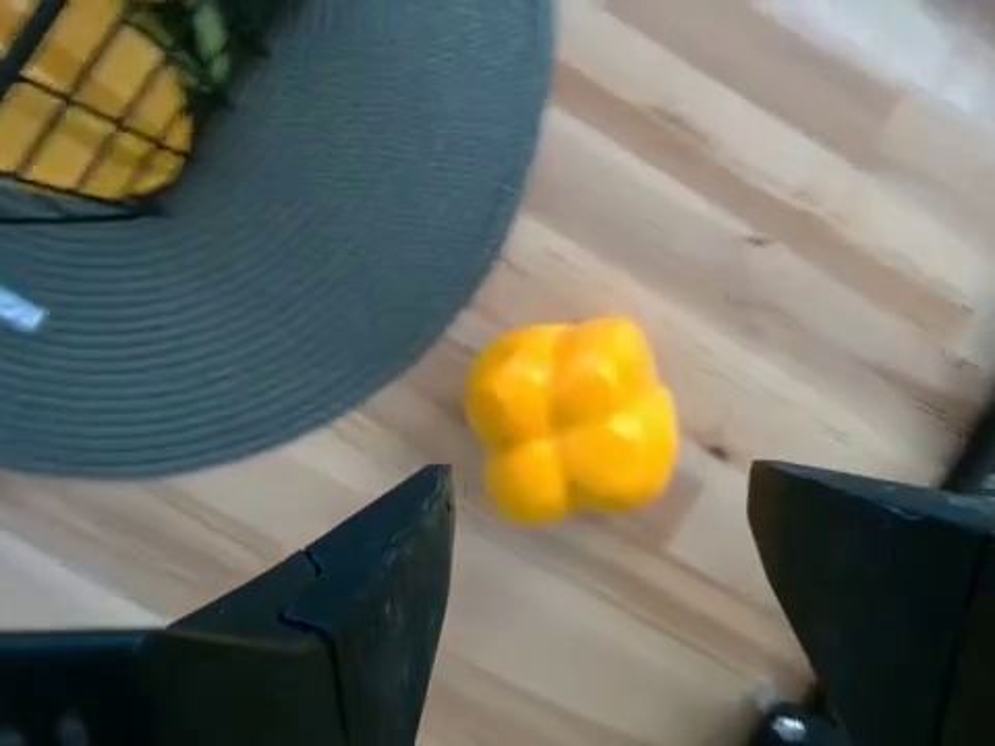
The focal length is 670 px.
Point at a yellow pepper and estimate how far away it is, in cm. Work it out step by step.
Position in the image: (569, 403)
Edge pixels: (478, 434), (672, 403)
Span in the image = √((672 − 478)² + (434 − 403)²) = 196 px
True span ≈ 6.7 cm
Distance from the camera = focal length × true span ÷ span in the image = 670 × 6.7 ÷ 196 = 22.9 cm
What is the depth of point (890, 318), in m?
0.290
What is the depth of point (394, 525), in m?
0.081
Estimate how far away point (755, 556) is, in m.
0.293
